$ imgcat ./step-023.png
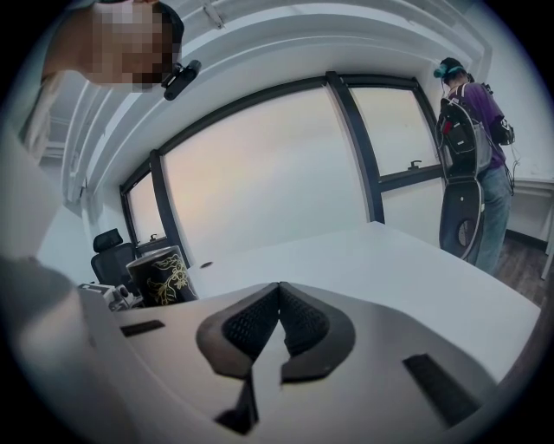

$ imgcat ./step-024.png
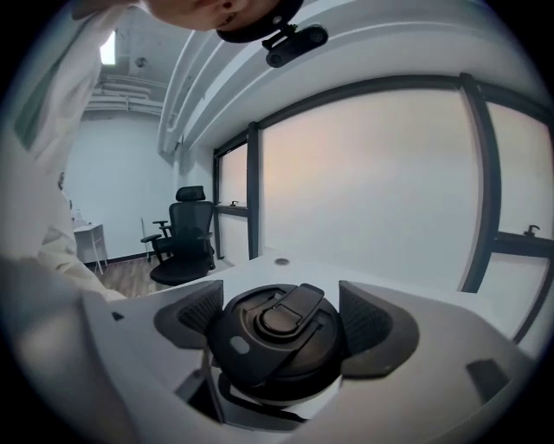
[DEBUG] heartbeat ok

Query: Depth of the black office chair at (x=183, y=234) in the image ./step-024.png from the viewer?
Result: 51.0 inches.
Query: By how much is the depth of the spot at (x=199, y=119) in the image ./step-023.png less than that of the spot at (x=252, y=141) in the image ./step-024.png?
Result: 13.6 inches.
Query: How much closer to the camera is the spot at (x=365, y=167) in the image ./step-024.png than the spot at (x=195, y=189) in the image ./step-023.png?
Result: 13.8 inches.
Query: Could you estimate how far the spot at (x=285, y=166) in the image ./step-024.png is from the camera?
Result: 42.2 inches.
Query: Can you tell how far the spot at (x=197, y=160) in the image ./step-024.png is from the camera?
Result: 66.5 inches.
